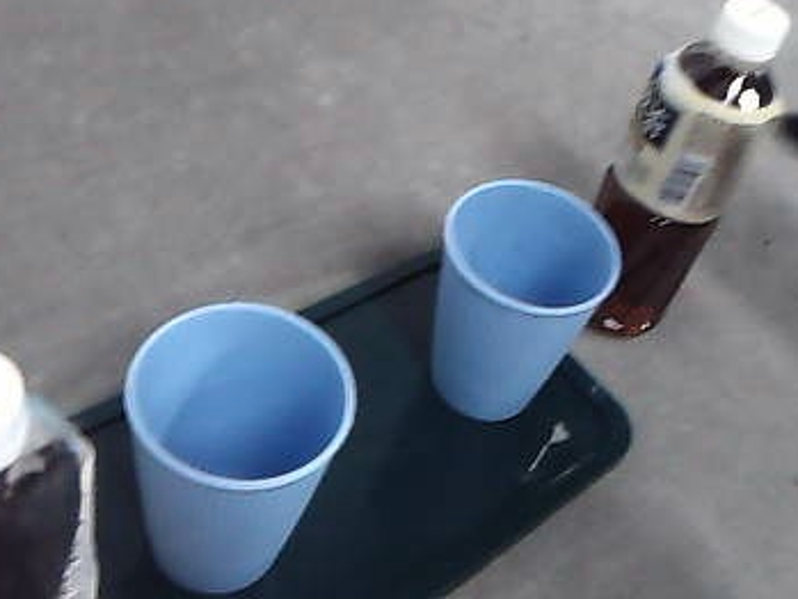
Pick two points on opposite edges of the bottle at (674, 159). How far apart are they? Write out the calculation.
Physical size ≈ 5.7 cm
Edges: (630, 135), (728, 190)
Size in pixels = √((728 − 630)² + (190 − 135)²) = 112 px
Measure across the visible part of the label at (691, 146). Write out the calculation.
Physical size ≈ 5.9 cm
Edges: (632, 120), (739, 167)
Size in pixels = √((739 − 632)² + (167 − 120)²) = 117 px
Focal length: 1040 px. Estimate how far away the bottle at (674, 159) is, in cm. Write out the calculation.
Distance = focal length × physical size / size in pixels = 1040 × 5.7 / 112 = 52.9 cm
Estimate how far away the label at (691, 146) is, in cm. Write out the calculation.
Distance = focal length × physical size / size in pixels = 1040 × 5.9 / 117 = 52.4 cm
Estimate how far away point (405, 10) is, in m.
0.807
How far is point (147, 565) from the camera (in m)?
0.449
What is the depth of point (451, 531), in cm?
49.6
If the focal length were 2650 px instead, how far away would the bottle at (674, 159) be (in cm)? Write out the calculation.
Distance = focal length × physical size / size in pixels = 2650 × 5.7 / 112 = 134.9 cm
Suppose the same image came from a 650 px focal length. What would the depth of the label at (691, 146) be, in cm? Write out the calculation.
Distance = focal length × physical size / size in pixels = 650 × 5.9 / 117 = 32.8 cm
